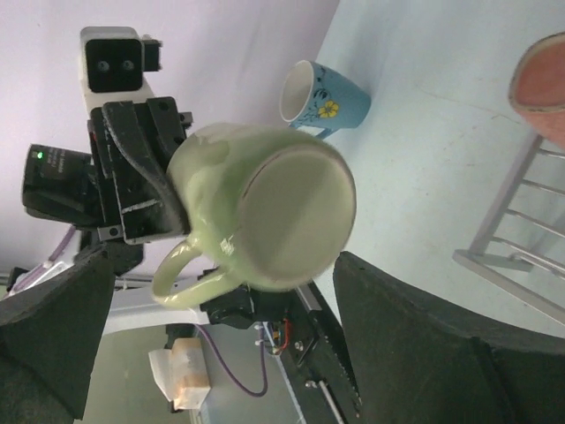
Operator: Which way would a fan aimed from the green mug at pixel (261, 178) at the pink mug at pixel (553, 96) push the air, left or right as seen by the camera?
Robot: Right.
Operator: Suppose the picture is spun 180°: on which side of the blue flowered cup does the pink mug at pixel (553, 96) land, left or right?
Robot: Left.
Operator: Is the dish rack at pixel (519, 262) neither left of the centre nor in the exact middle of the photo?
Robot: Yes.
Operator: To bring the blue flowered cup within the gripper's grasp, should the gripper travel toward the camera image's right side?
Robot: Yes.
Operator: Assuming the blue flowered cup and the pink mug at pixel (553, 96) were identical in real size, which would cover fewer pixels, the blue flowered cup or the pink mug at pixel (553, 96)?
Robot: The blue flowered cup.
